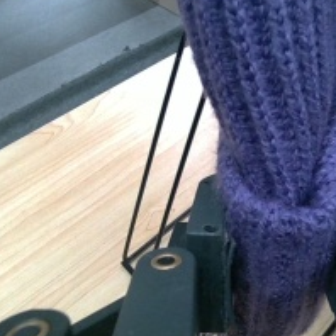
> From the camera's point of view, is point x=50, y=282 or point x=287, y=262 farther away? Tell me briefly.
Out of point x=287, y=262 and point x=50, y=282, the one further from the camera is point x=50, y=282.
> From the camera's point of view, is point x=265, y=151 or point x=29, y=51 farther away? Tell me briefly.
Out of point x=29, y=51 and point x=265, y=151, the one further from the camera is point x=29, y=51.
> From the camera's point of view, is point x=236, y=35 or point x=33, y=297 farther away? Tell me briefly.
Out of point x=33, y=297 and point x=236, y=35, the one further from the camera is point x=33, y=297.
> Taking depth into account, what's the distance between point x=236, y=35 and point x=50, y=282? Tell me briefly.
The vector from point x=236, y=35 to point x=50, y=282 has a length of 29.8 cm.
> Point x=245, y=209 — depth? Tell me briefly.
In this image, the depth of point x=245, y=209 is roughly 7.4 cm.
